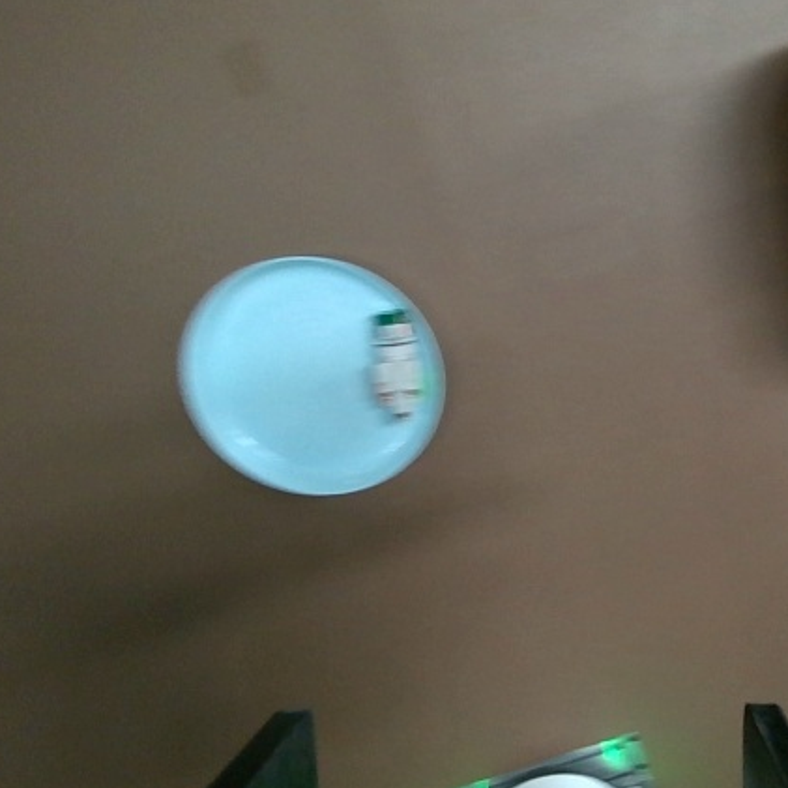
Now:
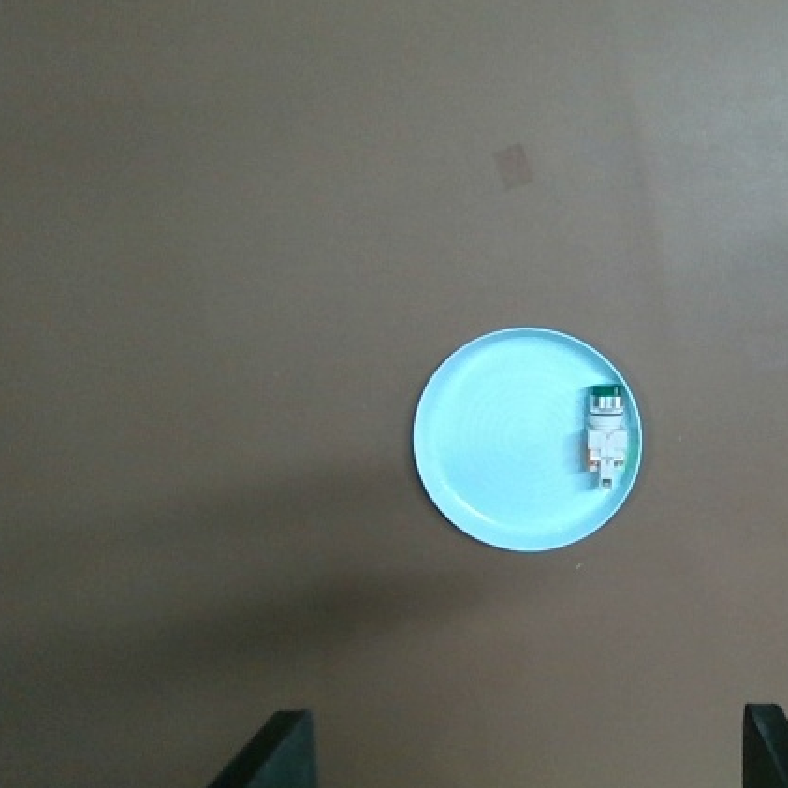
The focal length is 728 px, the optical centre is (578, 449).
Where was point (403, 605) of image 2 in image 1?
[217, 563]
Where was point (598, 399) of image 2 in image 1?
[382, 329]
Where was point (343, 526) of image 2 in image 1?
[133, 490]
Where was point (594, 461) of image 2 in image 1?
[387, 395]
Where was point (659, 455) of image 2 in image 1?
[463, 380]
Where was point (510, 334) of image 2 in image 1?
[276, 265]
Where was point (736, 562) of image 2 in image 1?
[560, 481]
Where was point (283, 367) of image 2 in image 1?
[22, 325]
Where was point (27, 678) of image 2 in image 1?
out of view
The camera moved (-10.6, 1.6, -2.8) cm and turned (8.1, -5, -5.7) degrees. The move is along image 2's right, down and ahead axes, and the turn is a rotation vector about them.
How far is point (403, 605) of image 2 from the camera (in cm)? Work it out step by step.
In image 1: (217, 563)
Lens distortion: small
With the camera's turn undone = (217, 563) rotated by (-8.1, 5, 5.7) degrees = (270, 631)
Shift in x = 270 - 403 = -133 px
Pixels from centre = 270 - 578 = -308 px
Depth = (focal length · move right - pixels from centre · move ahead) / shift = (728 · (-10.6) - (-308) · (-2.8)) / (-133) = (-7716.8 - 862.4) / (-133) = -8579.2 / (-133) = 64.5 cm
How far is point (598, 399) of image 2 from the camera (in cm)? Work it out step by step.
In image 1: (382, 329)
Lens distortion: small
With the camera's turn undone = (382, 329) rotated by (-8.1, 5, 5.7) degrees = (458, 419)
Shift in x = 458 - 598 = -140 px
Pixels from centre = 458 - 578 = -120 px
Depth = (focal length · move right - pixels from centre · move ahead) / shift = (728 · (-10.6) - (-120) · (-2.8)) / (-140) = (-7716.8 - 336) / (-140) = -8052.8 / (-140) = 57.5 cm
